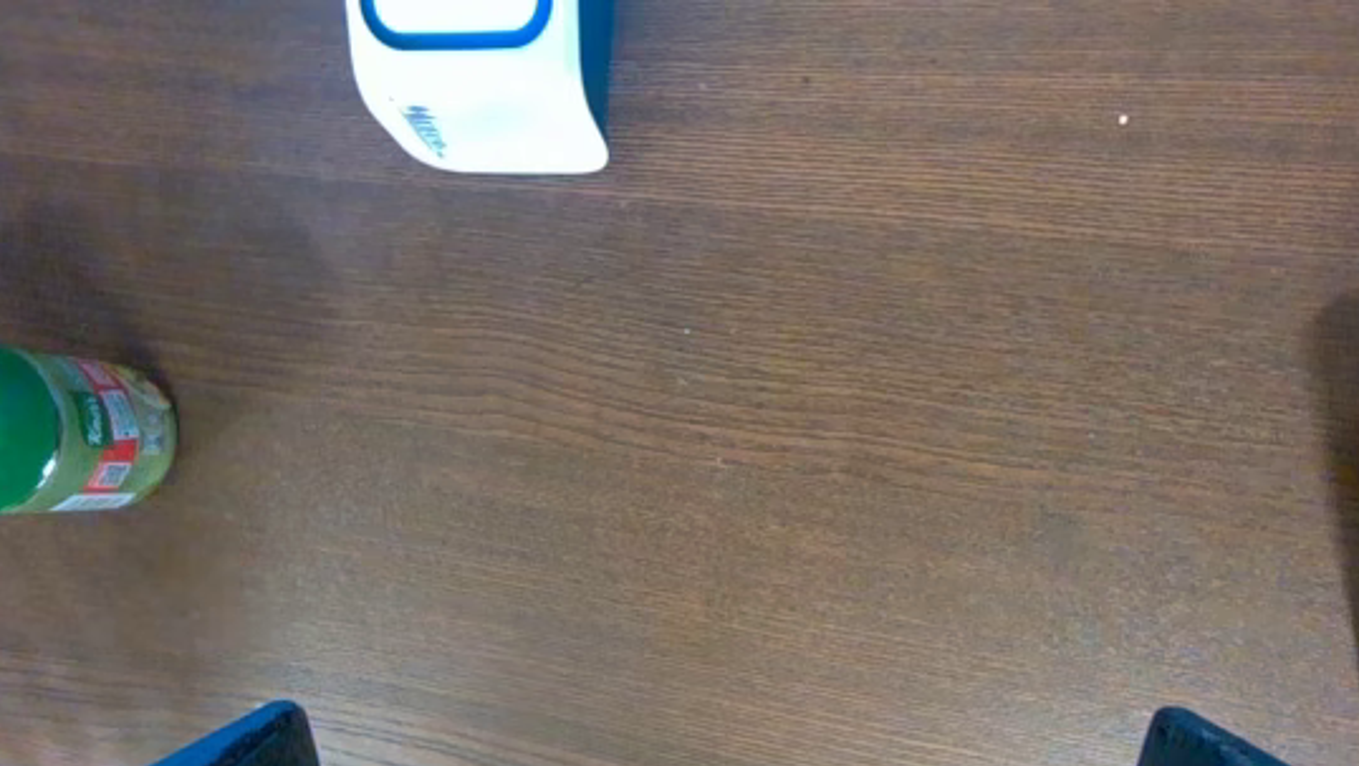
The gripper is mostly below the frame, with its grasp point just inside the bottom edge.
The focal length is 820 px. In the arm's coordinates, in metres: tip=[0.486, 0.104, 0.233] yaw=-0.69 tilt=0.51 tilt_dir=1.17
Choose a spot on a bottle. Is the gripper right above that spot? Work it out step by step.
Bottle: at (44, 428)
Spot straight below the gripper: (814, 571)
Offset right in the image: about -0.293 m
Offset up in the image: about 0.055 m
Image right, in the arm's axes = (cos(yaw), sin(yaw)) = (cos(-0.69), sin(-0.69)) = (0.771, -0.637)
Image up, in the arm's axes = (-sin(yaw), cos(yaw)) = (0.637, 0.771)
Move = offset right * image right + offset up * image up = -0.293 * (0.771, -0.637) + 0.055 * (0.637, 0.771) = (-0.191, 0.229) m
New position = tip + move = (0.486, 0.104) + (-0.191, 0.229) = (0.295, 0.333) m
Distance to move = sqrt((-0.191)^2 + 0.229^2) = 0.298 m
Lined up (within 0.02 m)? 0.298 >= 0.02, so no
